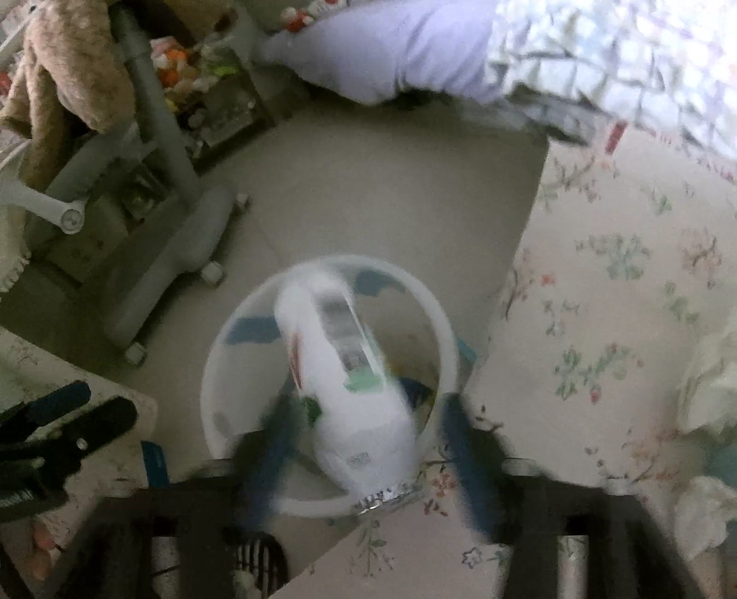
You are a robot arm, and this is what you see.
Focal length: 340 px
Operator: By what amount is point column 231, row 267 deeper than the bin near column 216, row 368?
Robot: 58.6 cm
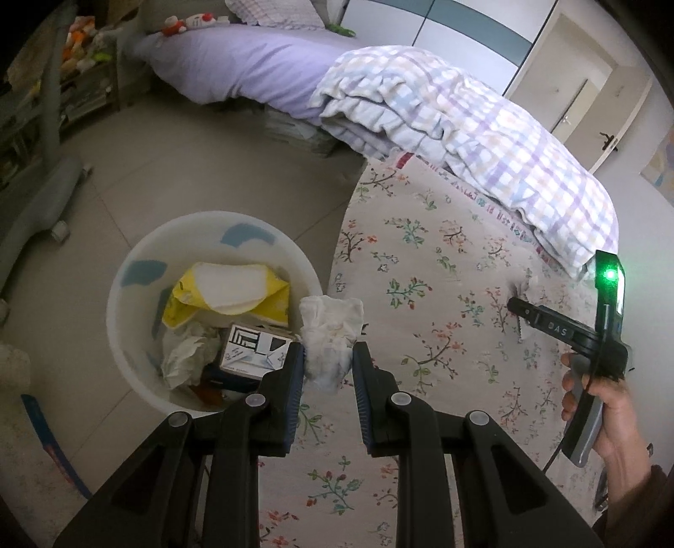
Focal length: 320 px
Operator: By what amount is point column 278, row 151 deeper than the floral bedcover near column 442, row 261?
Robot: 53.2 cm
